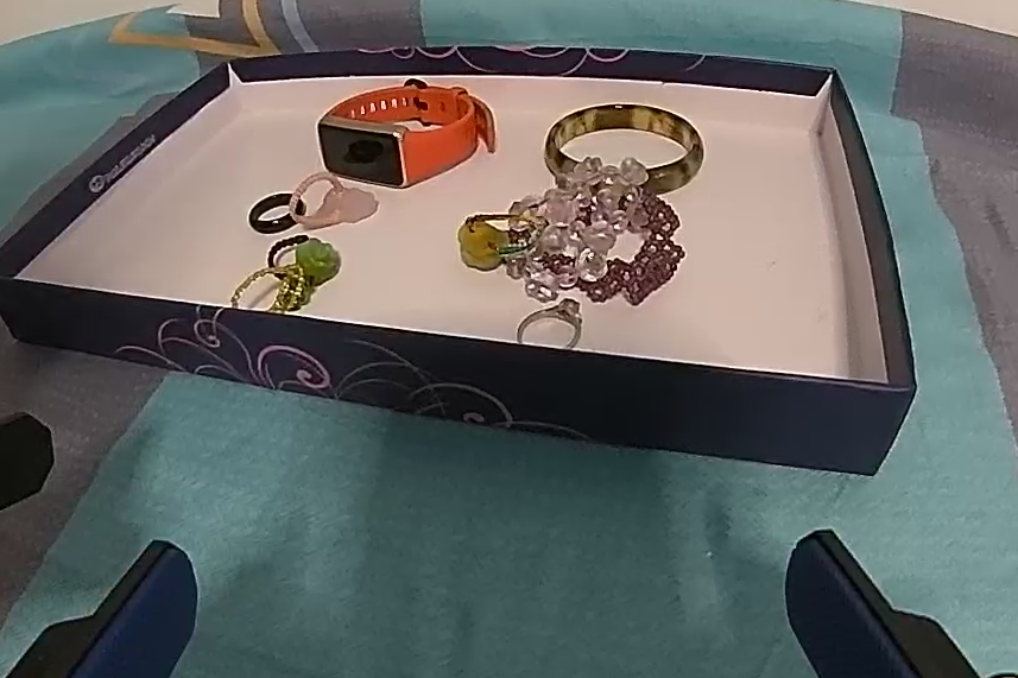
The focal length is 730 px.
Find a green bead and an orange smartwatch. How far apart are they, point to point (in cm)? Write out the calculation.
Green bead: at (320, 259), depth ~ 23.4 cm
Orange smartwatch: at (393, 135), depth ~ 26.0 cm
Offset across the image ~ 5.3 cm
Depth offset = 26.0 - 23.4 = 2.6 cm
Straight-line distance = sqrt(offset across the image**2 + depth offset**2) = sqrt(5.3**2 + 2.6**2) = 5.9 cm
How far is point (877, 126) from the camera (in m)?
0.279
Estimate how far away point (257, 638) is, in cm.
14.8
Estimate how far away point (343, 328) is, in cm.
17.5
